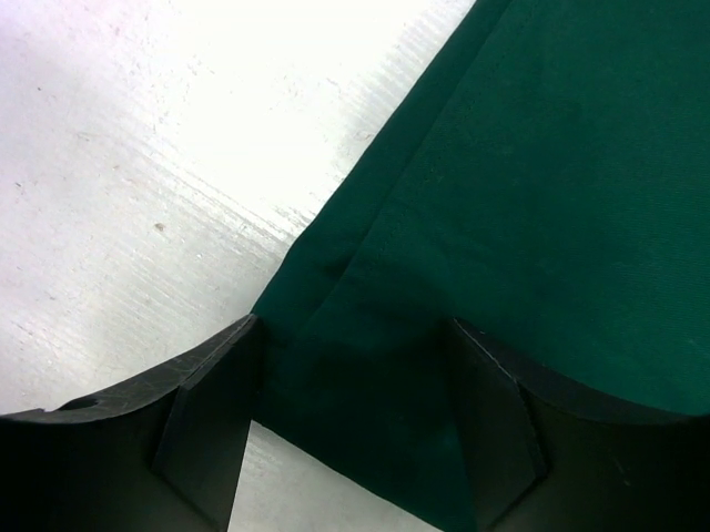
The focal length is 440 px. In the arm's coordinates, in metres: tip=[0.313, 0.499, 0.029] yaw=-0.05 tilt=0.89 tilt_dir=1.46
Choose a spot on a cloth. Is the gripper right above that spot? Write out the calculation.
Cloth: at (526, 202)
Where the gripper would land: (343, 317)
Gap right in the image ≈ 0.065 m
Gap up in the image ≈ 0.041 m
Image right, in the arm's axes = (cos(yaw), sin(yaw)) = (cos(-0.05), sin(-0.05)) = (0.999, -0.050)
Image up, in the arm's axes = (-sin(yaw), cos(yaw)) = (0.050, 0.999)
Move = gap right × image right + gap up × image up = 0.065 × (0.999, -0.050) + 0.041 × (0.050, 0.999) = (0.067, 0.038) m
New position = tip + move = (0.313, 0.499) + (0.067, 0.038) = (0.380, 0.537) m
Length of the move = √(0.067² + 0.038²) = 0.077 m
Lined up (within 0.02 m)? 0.077 ≥ 0.02, so no
